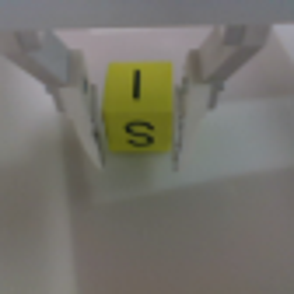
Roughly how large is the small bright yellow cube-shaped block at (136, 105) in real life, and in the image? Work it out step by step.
Physical size ≈ 4.4 cm
Edges: (136, 64), (136, 152)
Size in the image = 152 − 64 = 88 px
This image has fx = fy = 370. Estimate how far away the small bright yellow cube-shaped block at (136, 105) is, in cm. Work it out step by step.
Depth = focal length × physical size / size in the image = 370 × 4.4 / 88 = 18.5 cm
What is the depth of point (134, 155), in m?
0.20
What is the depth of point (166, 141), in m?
0.19
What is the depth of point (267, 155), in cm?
19.9
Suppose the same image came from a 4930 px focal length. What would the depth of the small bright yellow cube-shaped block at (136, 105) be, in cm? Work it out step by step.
Depth = focal length × physical size / size in the image = 4930 × 4.4 / 88 = 246.5 cm
